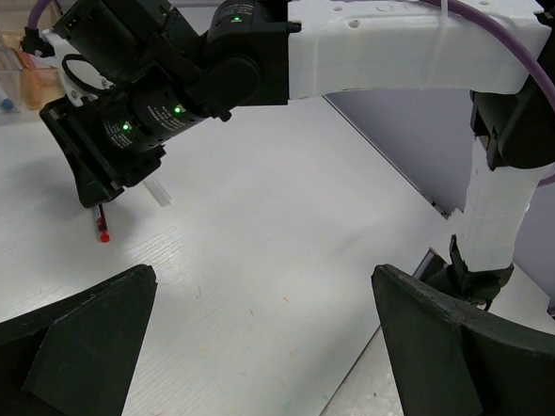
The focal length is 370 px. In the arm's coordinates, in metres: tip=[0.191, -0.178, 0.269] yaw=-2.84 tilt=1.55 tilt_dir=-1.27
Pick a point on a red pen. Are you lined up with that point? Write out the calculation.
Red pen: pixel (100, 216)
Going straight down, the gripper lands at: (146, 408)
Gap right in the image ~ -0.094 m
Gap up in the image ~ 0.189 m
Image right, in the arm's axes = (cos(yaw), sin(yaw)) = (cos(-2.84), sin(-2.84)) = (-0.955, -0.297)
Image up, in the arm's axes = (-sin(yaw), cos(yaw)) = (0.297, -0.955)
Move = gap right * image right + gap up * image up = -0.094 * (-0.955, -0.297) + 0.189 * (0.297, -0.955) = (0.146, -0.153) m
New position = tip + move = (0.191, -0.178) + (0.146, -0.153) = (0.337, -0.331) m
Length of the move = sqrt(0.146**2 + (-0.153)**2) = 0.211 m
Lined up (within 0.02 m)? 0.211 >= 0.02, so no
